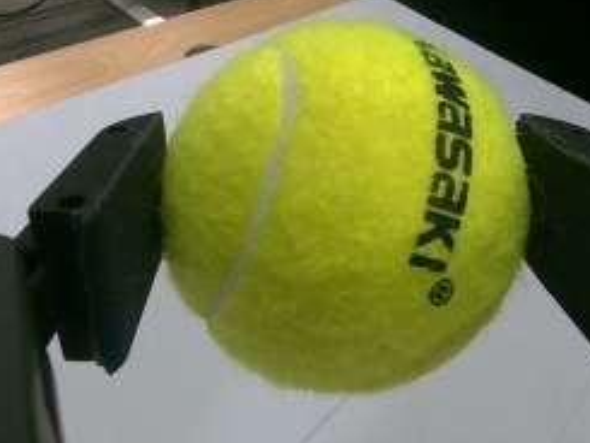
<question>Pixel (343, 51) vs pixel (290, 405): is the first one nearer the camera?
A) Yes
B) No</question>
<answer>A</answer>
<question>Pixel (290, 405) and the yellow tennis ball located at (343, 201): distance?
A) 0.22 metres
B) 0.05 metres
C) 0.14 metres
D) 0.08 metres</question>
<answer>A</answer>
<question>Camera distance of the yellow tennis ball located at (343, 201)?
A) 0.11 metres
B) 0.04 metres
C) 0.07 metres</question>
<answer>C</answer>
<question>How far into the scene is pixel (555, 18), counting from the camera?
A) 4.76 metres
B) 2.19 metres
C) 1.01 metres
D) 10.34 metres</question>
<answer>C</answer>
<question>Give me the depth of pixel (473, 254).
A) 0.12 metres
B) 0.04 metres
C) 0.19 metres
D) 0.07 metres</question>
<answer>D</answer>
